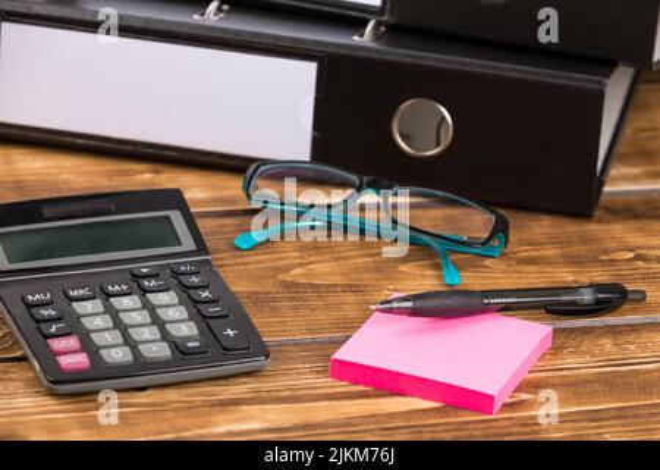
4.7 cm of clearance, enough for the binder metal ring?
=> Yep.
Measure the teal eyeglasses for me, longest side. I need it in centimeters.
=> Around 13.7 cm long.
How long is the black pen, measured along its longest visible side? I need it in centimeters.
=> It comes to about 12.7 cm.
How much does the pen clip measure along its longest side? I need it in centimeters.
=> Estimated 3.7 cm.
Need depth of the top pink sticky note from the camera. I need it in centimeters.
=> I'd estimate 97.5 cm.
